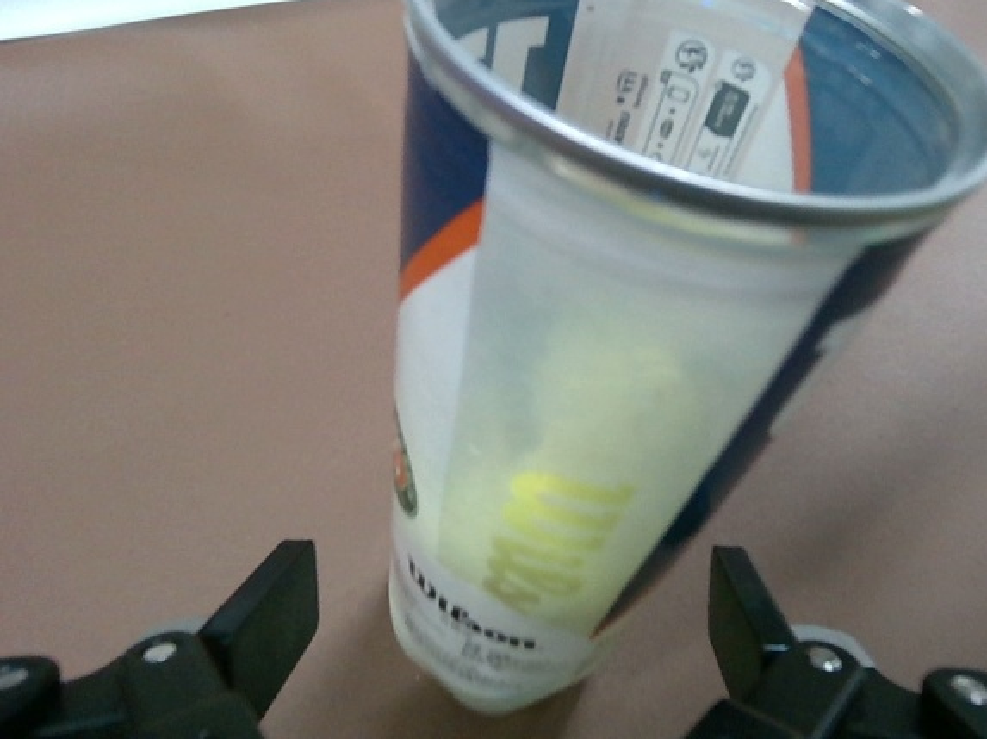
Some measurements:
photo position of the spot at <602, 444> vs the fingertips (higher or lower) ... Higher.
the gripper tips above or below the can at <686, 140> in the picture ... Below.
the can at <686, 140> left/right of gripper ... Right.
